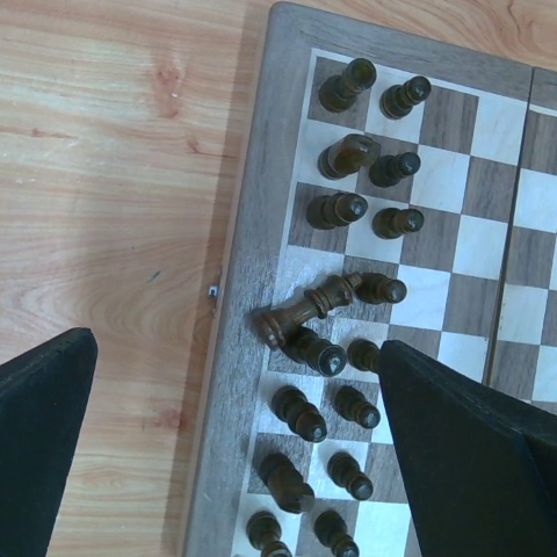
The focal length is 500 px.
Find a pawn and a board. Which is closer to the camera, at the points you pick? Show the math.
Pawn: at (402, 98), depth ≈ 22.9 cm
Board: at (477, 130), depth ≈ 25.6 cm
Depths: 22.9 < 25.6
Closer: pawn
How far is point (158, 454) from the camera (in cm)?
25.8
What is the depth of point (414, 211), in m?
0.224
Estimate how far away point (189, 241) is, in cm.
25.6
